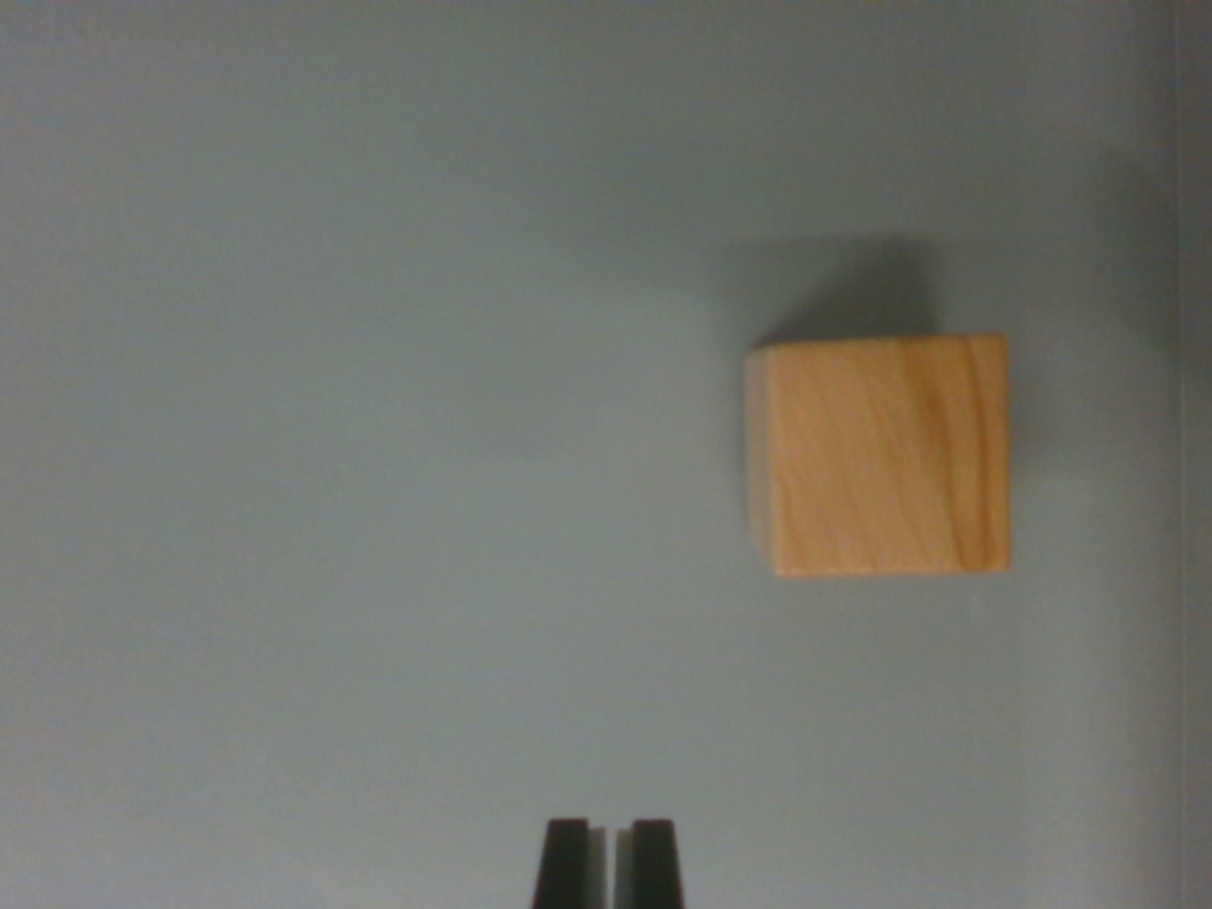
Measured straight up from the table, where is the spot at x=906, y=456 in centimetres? 4
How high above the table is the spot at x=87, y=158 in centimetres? 0
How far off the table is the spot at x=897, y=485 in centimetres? 4
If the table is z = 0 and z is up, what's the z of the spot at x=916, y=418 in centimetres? 4
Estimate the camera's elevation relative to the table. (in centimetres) 26
